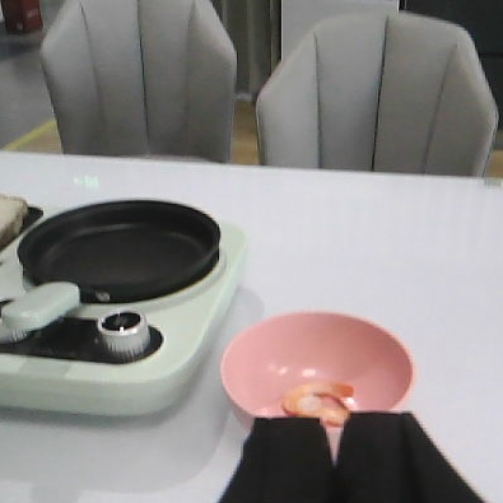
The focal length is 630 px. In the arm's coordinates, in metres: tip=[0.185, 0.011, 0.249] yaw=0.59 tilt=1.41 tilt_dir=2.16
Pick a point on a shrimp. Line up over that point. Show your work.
Shrimp: at (321, 400)
Where the gripper would land: (336, 463)
Error right in the picture: about -0.004 m
Error up in the picture: about 0.267 m
Picture right, in the arm's axes = (cos(yaw), sin(yaw)) = (cos(0.59), sin(0.59)) = (0.831, 0.556)
Picture up, in the arm's axes = (-sin(yaw), cos(yaw)) = (-0.556, 0.831)
Move = error right * picture right + error up * picture up = -0.004 * (0.831, 0.556) + 0.267 * (-0.556, 0.831) = (-0.152, 0.220) m
Target = tip + move = (0.185, 0.011) + (-0.152, 0.220) = (0.033, 0.231) m
Length of the move = sqrt((-0.152)^2 + 0.220^2) = 0.267 m
Lined up before moving (within 0.02 m)? 0.267 >= 0.02, so no
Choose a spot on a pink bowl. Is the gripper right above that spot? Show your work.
Pink bowl: at (288, 350)
Where the gripper would land: (336, 463)
Error right in the picture: about -0.029 m
Error up in the picture: about 0.295 m
Picture right, in the arm's axes = (cos(yaw), sin(yaw)) = (cos(0.59), sin(0.59)) = (0.831, 0.556)
Picture up, in the arm's axes = (-sin(yaw), cos(yaw)) = (-0.556, 0.831)
Move = error right * picture right + error up * picture up = -0.029 * (0.831, 0.556) + 0.295 * (-0.556, 0.831) = (-0.188, 0.229) m
Target = tip + move = (0.185, 0.011) + (-0.188, 0.229) = (-0.003, 0.240) m
Length of the move = sqrt((-0.188)^2 + 0.229^2) = 0.296 m
Lined up (within 0.02 m)? 0.296 >= 0.02, so no
